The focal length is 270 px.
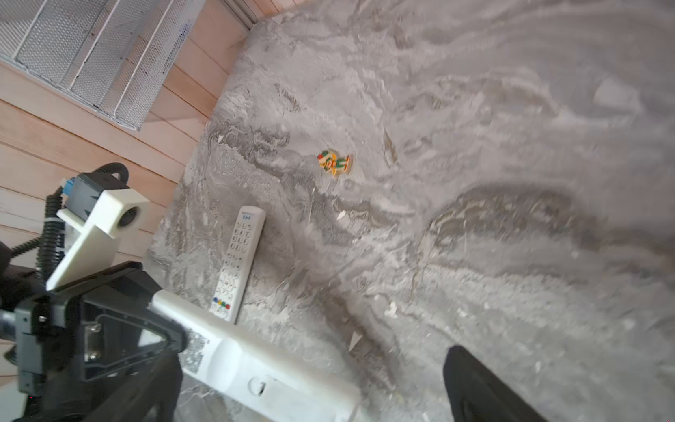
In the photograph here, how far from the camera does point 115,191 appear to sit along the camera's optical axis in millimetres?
194

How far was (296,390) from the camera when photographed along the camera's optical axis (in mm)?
200

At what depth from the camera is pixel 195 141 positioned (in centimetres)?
69.3

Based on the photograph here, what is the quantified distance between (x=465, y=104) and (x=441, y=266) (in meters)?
0.164

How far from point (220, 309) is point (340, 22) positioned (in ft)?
1.574

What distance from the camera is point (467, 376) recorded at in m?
0.087

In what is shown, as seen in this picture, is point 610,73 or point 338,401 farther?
point 610,73

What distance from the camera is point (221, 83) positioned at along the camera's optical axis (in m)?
0.709

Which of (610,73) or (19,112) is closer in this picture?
(610,73)

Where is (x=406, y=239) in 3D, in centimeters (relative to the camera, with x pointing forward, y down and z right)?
(28.7, 2.7, 6.8)

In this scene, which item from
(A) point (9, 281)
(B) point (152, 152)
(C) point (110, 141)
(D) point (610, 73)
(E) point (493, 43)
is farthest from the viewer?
(B) point (152, 152)

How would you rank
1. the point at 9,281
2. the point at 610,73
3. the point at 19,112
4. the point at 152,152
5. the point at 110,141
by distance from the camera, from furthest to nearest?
the point at 152,152 → the point at 110,141 → the point at 19,112 → the point at 610,73 → the point at 9,281

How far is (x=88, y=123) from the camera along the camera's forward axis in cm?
52.3

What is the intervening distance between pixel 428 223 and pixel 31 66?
24.89 inches

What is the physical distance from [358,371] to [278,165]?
0.297m

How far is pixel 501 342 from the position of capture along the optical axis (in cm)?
22.2

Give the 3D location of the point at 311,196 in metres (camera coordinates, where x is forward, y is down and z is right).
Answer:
(0.374, -0.019, -0.039)

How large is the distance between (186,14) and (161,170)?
33.6 cm

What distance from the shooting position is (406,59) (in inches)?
14.36

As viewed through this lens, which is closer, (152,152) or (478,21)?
(478,21)

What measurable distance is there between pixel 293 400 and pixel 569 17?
397mm

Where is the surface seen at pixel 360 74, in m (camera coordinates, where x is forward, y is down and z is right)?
(0.402, -0.188, 0.030)

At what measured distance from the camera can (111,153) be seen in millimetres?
564
